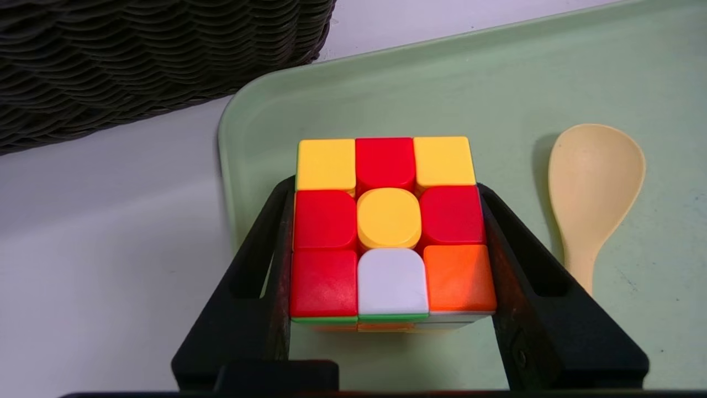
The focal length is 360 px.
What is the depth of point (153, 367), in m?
0.14
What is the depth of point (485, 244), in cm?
10.9
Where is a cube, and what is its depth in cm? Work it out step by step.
Position in the image: (384, 153)
Edge pixels: (355, 167), (414, 166)
Size in the image = sqrt((414 - 355)^2 + (167 - 166)^2) = 59 px
Real size ≈ 2.0 cm
Depth = focal length * real size / size in the image = 360 * 2.0 / 59 = 12.2 cm
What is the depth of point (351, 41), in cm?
21.5
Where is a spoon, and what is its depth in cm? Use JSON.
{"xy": [597, 159], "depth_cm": 16.5}
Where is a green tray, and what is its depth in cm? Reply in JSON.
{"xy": [600, 65], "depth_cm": 20.1}
